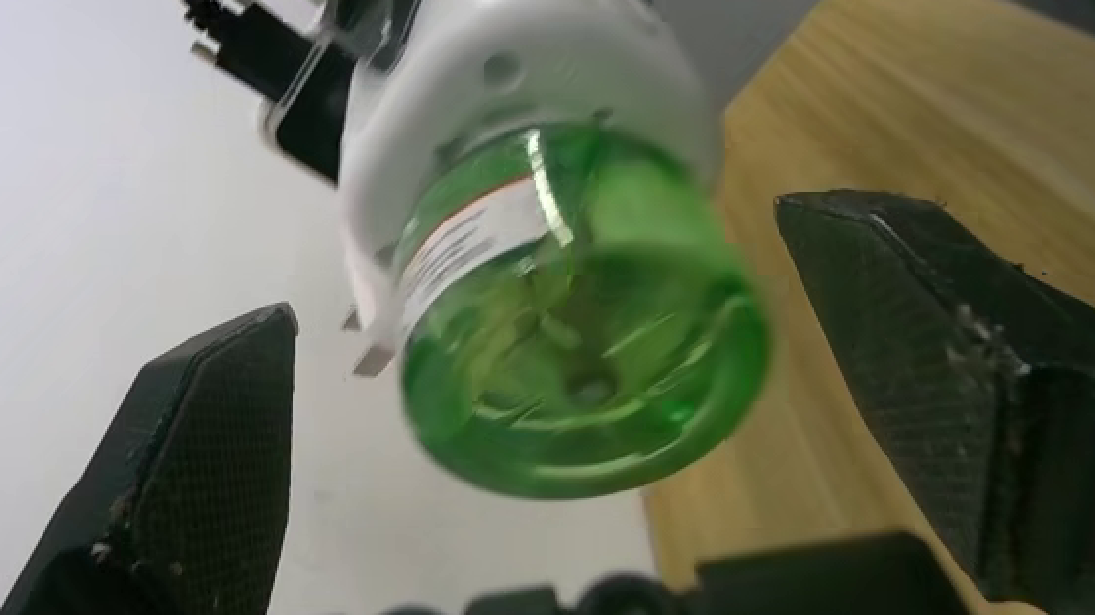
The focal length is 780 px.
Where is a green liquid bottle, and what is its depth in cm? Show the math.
Pixel: (540, 402)
Opposite edges: (576, 126), (590, 495)
Size in the image = sqrt((590 - 576)^2 + (495 - 126)^2) = 369 px
Actual size: about 5.0 cm
Depth = focal length * actual size / size in the image = 780 * 5.0 / 369 = 10.6 cm
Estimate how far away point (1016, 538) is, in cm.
6.6
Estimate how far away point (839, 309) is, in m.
0.092
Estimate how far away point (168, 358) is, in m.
0.087
